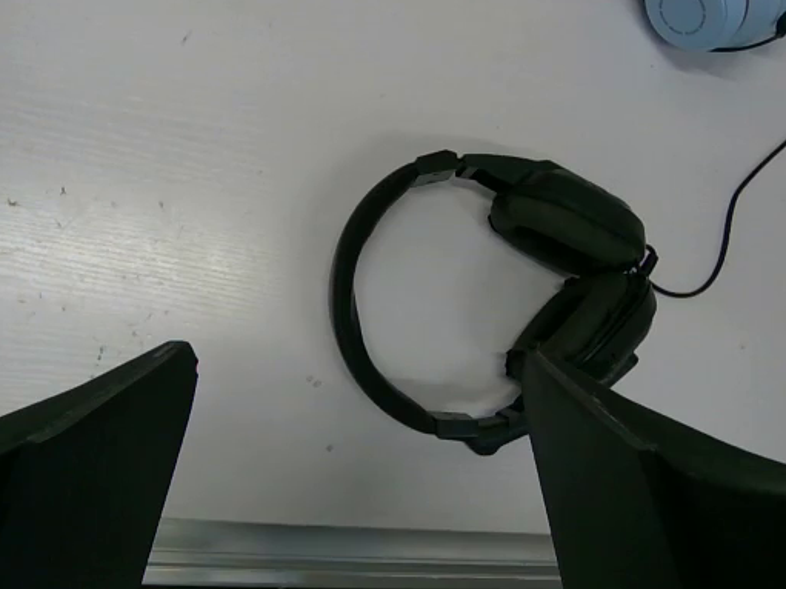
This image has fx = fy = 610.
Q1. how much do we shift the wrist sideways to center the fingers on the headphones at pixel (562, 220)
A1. 10.3 cm right

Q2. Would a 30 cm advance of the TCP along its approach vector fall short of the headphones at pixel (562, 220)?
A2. No

